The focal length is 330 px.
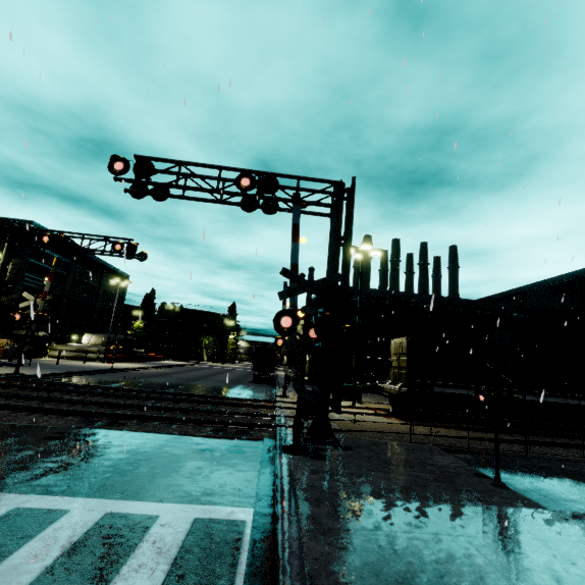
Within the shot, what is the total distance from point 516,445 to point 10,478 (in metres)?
14.8

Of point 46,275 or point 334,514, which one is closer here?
point 334,514

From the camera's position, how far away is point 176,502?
589cm

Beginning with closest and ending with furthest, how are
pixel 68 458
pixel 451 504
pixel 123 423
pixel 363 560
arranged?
pixel 363 560 < pixel 451 504 < pixel 68 458 < pixel 123 423

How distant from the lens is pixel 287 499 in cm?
567

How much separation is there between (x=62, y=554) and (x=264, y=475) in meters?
3.97

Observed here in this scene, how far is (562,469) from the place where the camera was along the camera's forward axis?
9832 mm

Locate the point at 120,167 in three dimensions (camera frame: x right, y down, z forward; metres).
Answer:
(-5.59, -4.07, 10.89)

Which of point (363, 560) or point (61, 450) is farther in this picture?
point (61, 450)

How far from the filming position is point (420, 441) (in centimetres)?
1116

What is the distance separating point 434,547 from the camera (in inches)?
178

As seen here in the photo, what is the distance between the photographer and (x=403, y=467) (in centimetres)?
817

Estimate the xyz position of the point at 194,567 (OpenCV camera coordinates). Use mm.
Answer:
(-1236, 3486, 4176)

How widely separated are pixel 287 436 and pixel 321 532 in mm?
5818

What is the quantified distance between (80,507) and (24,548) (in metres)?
1.20

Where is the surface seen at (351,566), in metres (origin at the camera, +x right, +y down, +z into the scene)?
(0.73, 3.37, 3.98)

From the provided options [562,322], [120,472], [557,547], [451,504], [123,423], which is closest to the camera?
[557,547]

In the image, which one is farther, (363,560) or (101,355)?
(101,355)

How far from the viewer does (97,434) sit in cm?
983

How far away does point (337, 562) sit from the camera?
4.04 meters

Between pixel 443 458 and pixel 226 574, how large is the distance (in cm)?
758

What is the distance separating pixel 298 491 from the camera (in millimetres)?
6124

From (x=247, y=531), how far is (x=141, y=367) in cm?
3688
